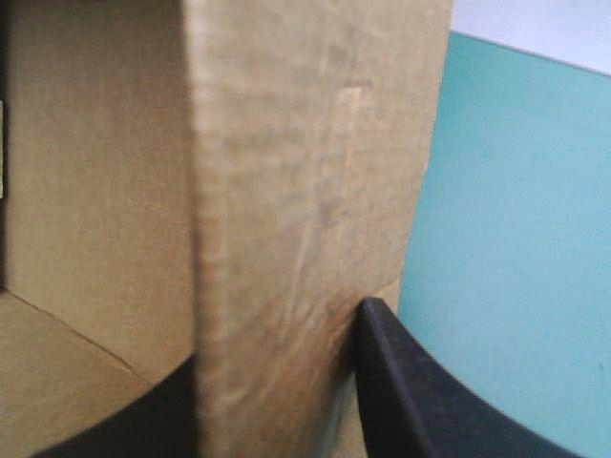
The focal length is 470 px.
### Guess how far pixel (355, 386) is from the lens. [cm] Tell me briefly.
Looking through the camera, pixel (355, 386) is about 12.7 cm away.

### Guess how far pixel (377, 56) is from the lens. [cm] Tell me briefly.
Looking through the camera, pixel (377, 56) is about 9.7 cm away.

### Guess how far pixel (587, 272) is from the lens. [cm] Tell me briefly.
Looking through the camera, pixel (587, 272) is about 30.3 cm away.

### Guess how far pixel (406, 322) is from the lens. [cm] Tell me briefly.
Looking through the camera, pixel (406, 322) is about 31.2 cm away.

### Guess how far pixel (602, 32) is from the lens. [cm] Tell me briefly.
Looking through the camera, pixel (602, 32) is about 37.7 cm away.

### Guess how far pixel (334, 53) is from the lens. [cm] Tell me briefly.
Looking through the camera, pixel (334, 53) is about 7.9 cm away.

